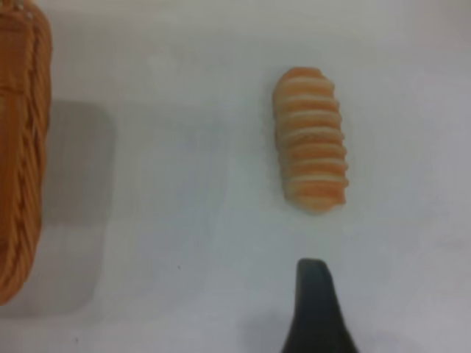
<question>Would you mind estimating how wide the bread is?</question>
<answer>6.3 cm or so.</answer>
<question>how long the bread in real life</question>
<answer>I'd say 14.6 cm.</answer>
